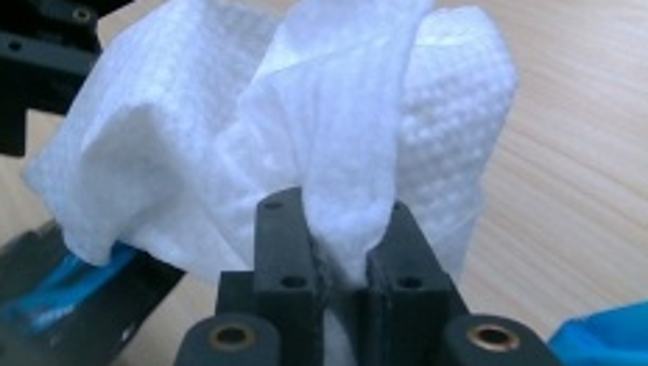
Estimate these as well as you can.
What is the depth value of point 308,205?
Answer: 95 millimetres.
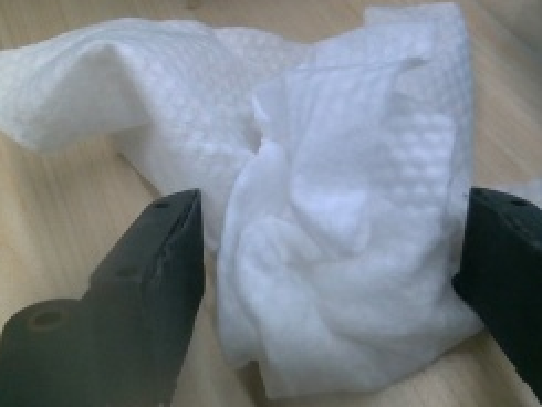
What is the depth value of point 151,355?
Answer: 65 millimetres.
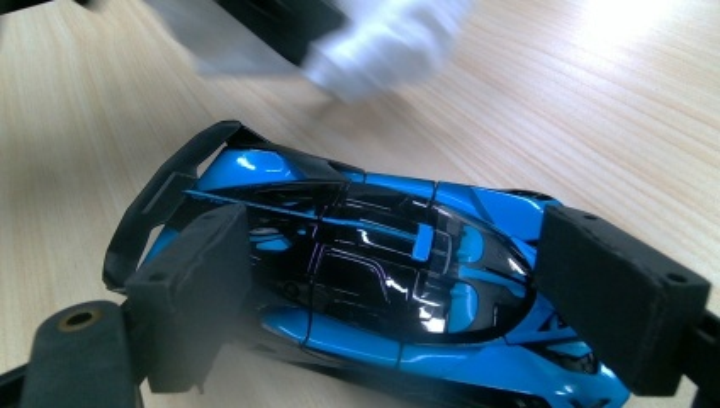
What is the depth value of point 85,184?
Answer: 169 millimetres.
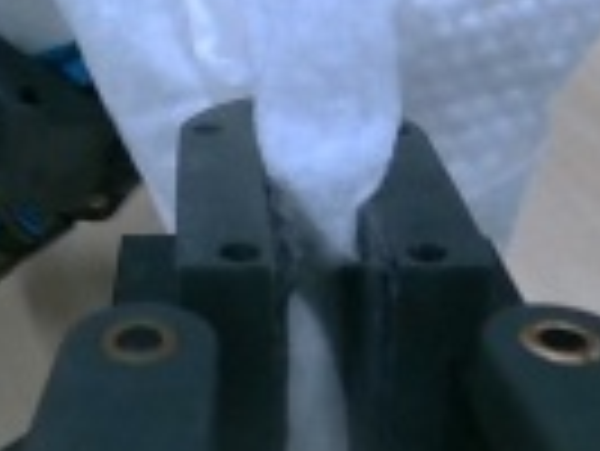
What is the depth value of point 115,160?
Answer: 136 millimetres.
